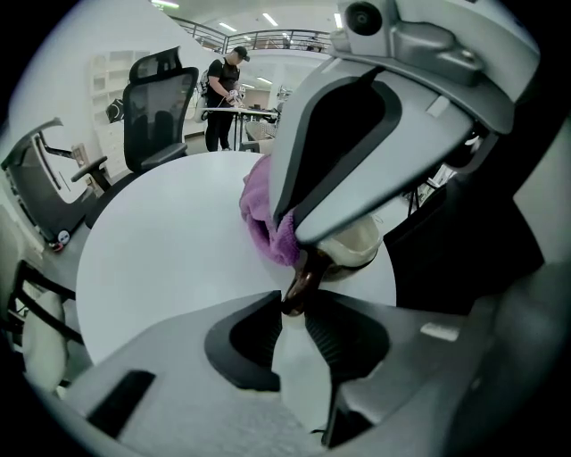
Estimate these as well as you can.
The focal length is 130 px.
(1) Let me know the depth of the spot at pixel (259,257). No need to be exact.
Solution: about 0.16 m
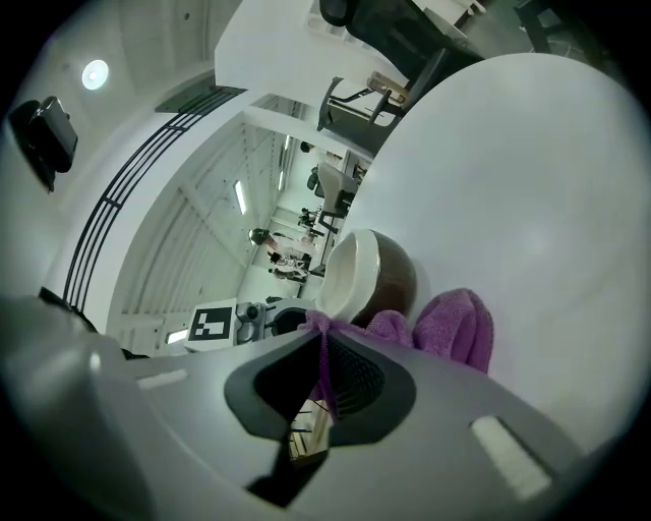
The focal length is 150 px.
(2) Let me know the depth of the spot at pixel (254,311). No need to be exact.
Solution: about 0.20 m
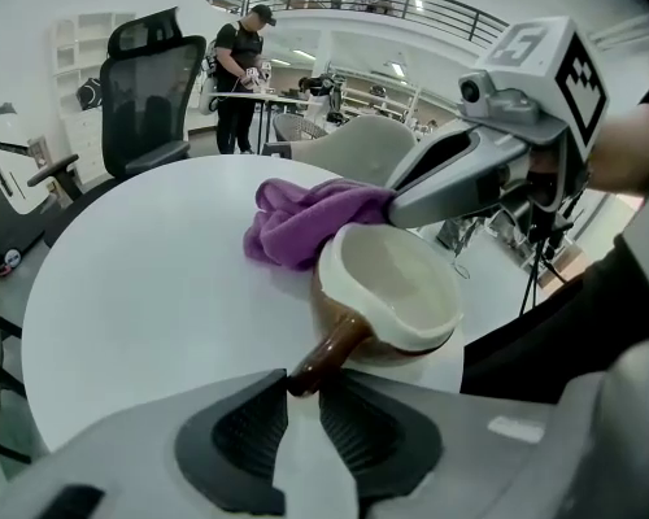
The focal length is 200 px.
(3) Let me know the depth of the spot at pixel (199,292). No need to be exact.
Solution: about 0.15 m
